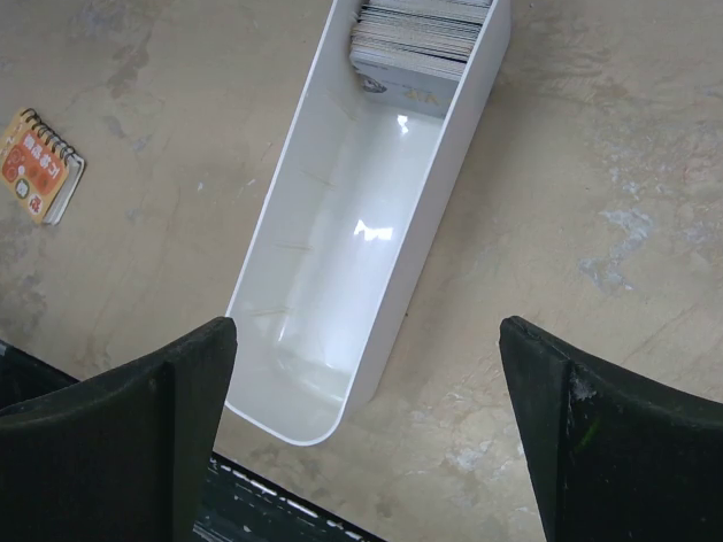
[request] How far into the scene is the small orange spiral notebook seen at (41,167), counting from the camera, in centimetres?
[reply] Around 47.2 cm.
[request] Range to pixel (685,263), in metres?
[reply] 0.286 m.
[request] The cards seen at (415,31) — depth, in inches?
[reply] Depth: 11.4 in.
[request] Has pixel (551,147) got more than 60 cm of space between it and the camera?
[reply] No.
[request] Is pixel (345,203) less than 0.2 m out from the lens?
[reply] No.
